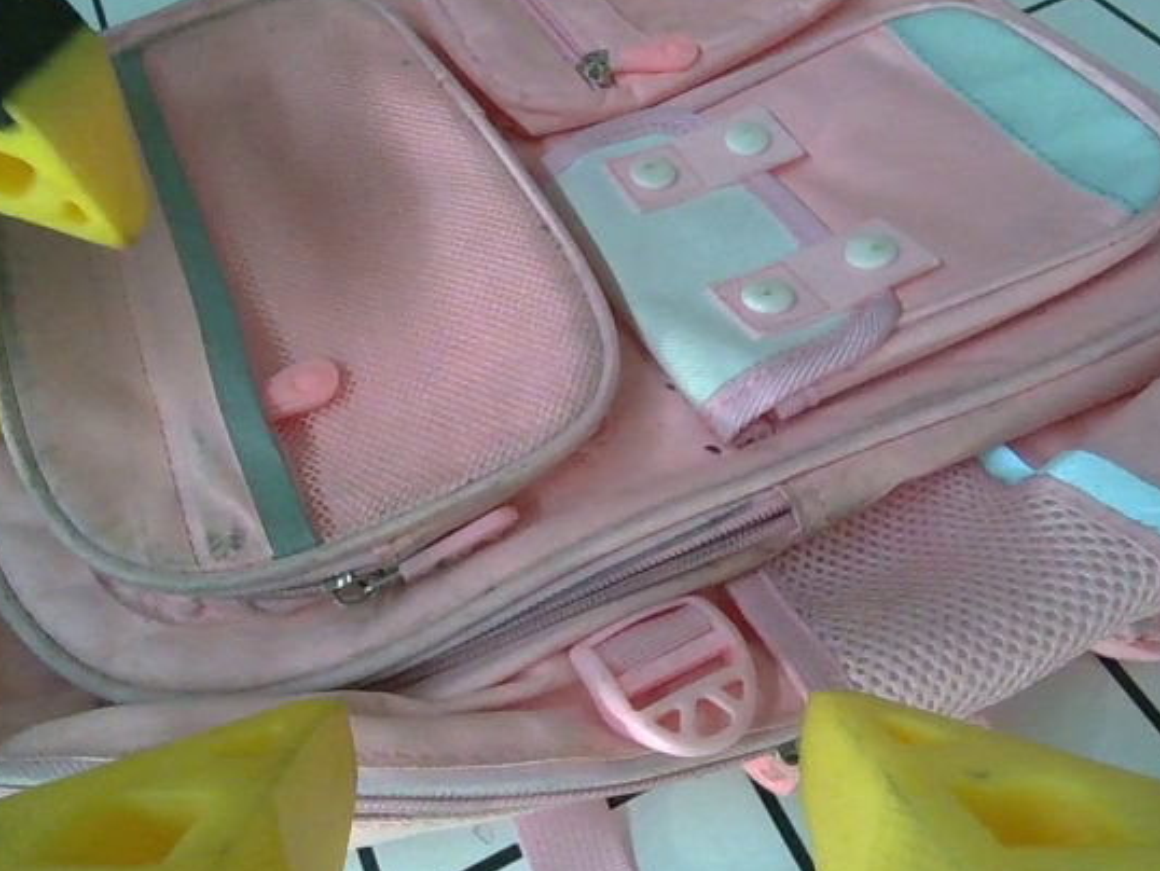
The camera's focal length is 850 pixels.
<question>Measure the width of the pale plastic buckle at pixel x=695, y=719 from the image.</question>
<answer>I'd put it at 34 mm.</answer>
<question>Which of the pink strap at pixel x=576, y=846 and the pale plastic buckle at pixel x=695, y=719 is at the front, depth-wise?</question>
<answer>That would be the pale plastic buckle.</answer>
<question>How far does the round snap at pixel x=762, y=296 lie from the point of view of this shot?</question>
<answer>Around 225 mm.</answer>
